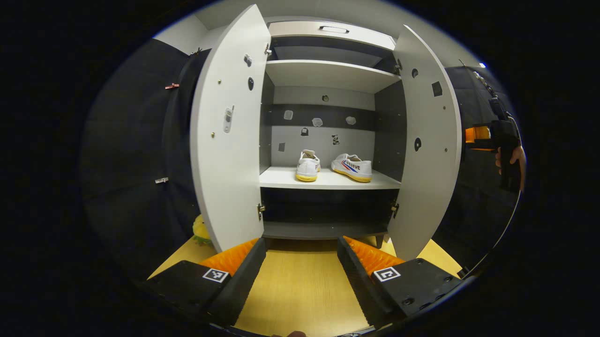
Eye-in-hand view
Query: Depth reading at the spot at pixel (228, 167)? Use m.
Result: 0.240 metres
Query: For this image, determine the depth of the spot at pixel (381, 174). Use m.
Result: 0.544 metres
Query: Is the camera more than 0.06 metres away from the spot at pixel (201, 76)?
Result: yep
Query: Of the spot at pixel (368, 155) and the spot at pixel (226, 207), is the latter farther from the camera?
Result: nope
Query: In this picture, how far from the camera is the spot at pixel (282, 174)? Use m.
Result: 0.522 metres
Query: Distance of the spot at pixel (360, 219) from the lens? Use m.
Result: 0.518 metres
